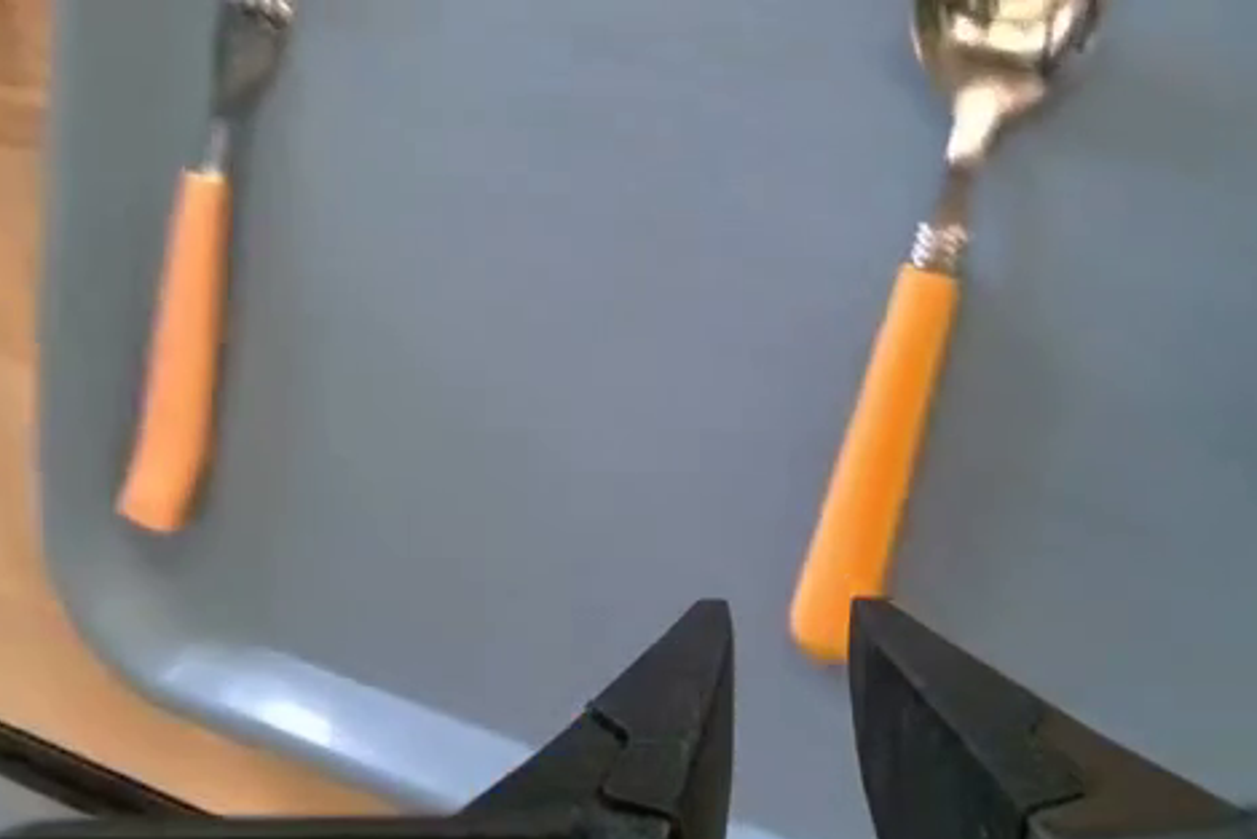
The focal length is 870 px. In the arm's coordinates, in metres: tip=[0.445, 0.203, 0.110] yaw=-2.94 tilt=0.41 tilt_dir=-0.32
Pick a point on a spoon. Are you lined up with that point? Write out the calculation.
Spoon: at (915, 403)
Spot straight below the gripper: (924, 492)
Gap right in the picture ≈ -0.002 m
Gap up in the picture ≈ 0.023 m
Picture right, in the arm's axes = (cos(yaw), sin(yaw)) = (cos(-2.94), sin(-2.94)) = (-0.980, -0.200)
Picture up, in the arm's axes = (-sin(yaw), cos(yaw)) = (0.200, -0.980)
Move = gap right * picture right + gap up * picture up = -0.002 * (-0.980, -0.200) + 0.023 * (0.200, -0.980) = (0.007, -0.022) m
Goal = tip + move = (0.445, 0.203) + (0.007, -0.022) = (0.452, 0.181) m
Distance to move = sqrt(0.007^2 + (-0.022)^2) = 0.023 m
Lined up (within 0.02 m)? 0.023 >= 0.02, so no
